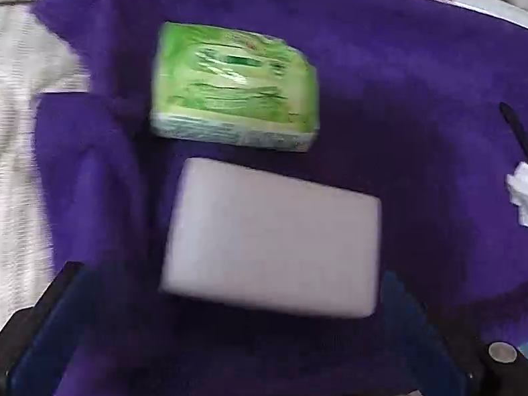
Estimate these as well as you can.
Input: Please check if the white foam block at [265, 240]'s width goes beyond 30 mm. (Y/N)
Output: Y
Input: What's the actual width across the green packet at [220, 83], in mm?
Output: 75
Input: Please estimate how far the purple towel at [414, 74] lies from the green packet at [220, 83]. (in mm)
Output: 143
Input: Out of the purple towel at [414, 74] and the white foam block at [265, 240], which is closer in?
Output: white foam block
